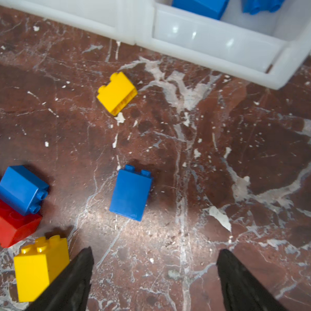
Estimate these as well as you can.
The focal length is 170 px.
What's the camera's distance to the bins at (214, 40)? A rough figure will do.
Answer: 128 millimetres
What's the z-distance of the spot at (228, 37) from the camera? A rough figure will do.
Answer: 125 millimetres
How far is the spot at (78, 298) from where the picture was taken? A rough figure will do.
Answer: 79 millimetres
